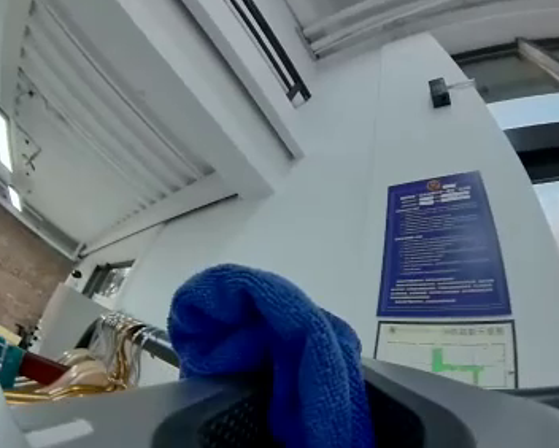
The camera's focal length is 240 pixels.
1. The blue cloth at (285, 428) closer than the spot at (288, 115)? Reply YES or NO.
YES.
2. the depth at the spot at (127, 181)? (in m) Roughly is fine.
2.1 m.
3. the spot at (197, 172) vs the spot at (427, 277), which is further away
The spot at (197, 172).
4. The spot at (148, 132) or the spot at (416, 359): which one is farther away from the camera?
The spot at (148, 132).
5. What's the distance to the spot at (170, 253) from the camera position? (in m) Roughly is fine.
1.6 m.
